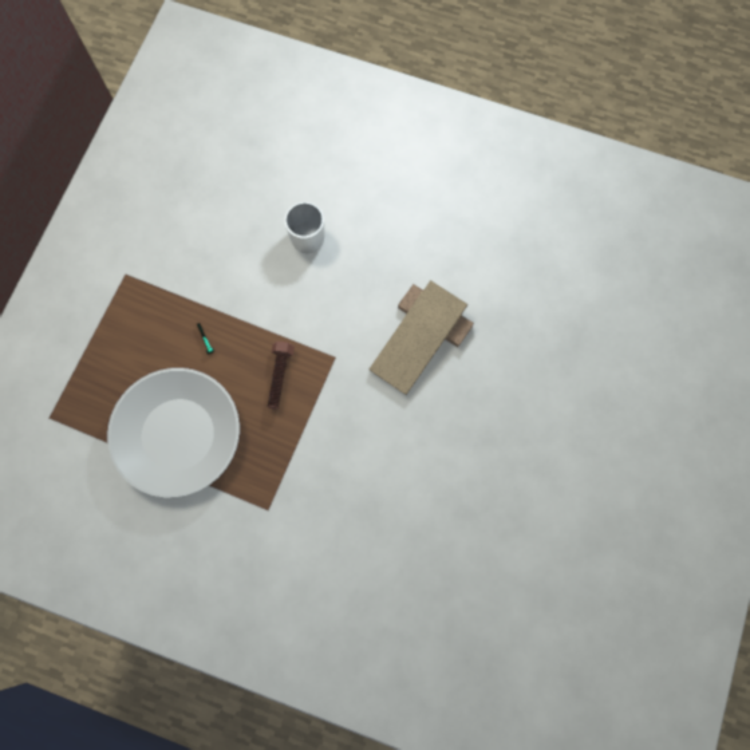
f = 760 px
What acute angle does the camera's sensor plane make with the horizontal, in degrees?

15

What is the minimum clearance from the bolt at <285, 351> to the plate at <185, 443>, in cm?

3.8

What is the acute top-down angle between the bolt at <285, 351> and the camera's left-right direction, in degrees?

82

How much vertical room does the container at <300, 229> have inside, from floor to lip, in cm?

5.1

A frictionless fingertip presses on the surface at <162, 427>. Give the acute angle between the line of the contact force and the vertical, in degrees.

0

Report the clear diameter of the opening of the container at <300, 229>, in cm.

4.7

